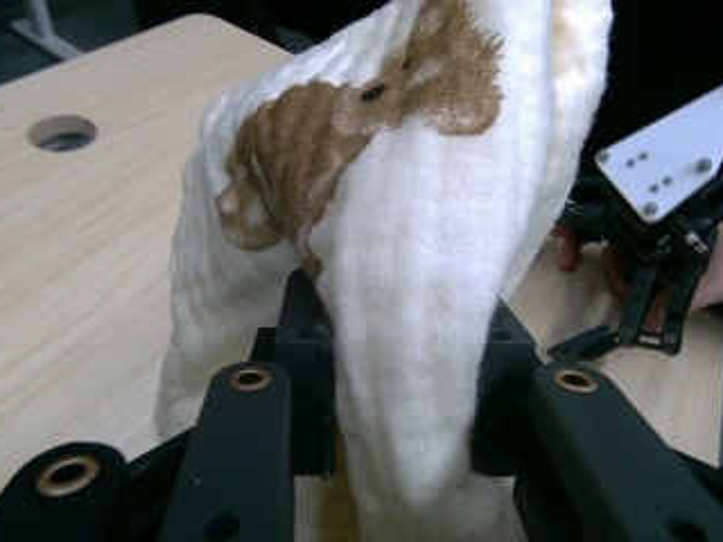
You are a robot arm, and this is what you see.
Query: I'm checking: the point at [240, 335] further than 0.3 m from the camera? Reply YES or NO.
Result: NO.
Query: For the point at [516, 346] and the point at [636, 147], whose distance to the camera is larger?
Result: point at [636, 147]
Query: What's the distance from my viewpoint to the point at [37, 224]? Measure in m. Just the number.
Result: 0.316
